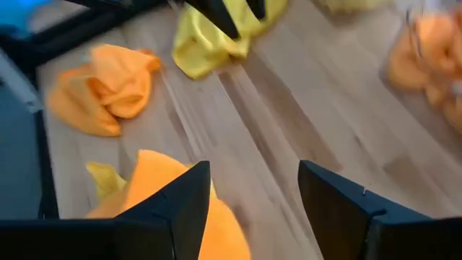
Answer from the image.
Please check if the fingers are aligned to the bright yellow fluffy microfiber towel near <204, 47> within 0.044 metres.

No.

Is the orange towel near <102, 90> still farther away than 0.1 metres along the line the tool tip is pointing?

Yes.

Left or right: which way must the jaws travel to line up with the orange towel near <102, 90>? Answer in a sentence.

From the hand's current position, the orange towel near <102, 90> is to the left.

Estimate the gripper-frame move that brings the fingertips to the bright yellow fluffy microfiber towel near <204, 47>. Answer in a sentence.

The fingertips will meet the bright yellow fluffy microfiber towel near <204, 47> after a gripper-frame move of 0.061 metres left, 0.049 metres up and 0.311 metres forward.

